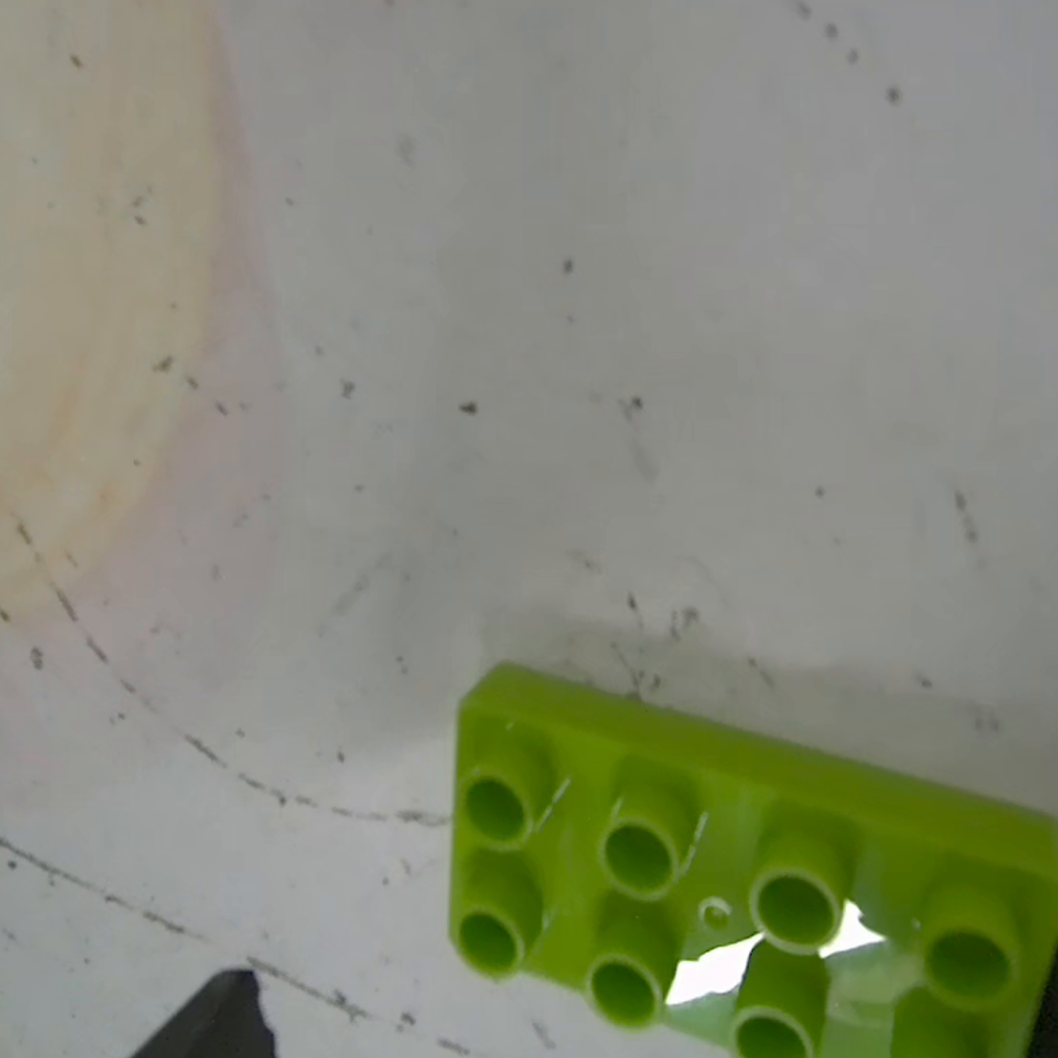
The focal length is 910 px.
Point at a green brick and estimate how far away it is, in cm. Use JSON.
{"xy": [656, 838], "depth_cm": 9.7}
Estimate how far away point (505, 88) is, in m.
0.092
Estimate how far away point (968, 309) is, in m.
0.083
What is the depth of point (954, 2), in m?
0.077
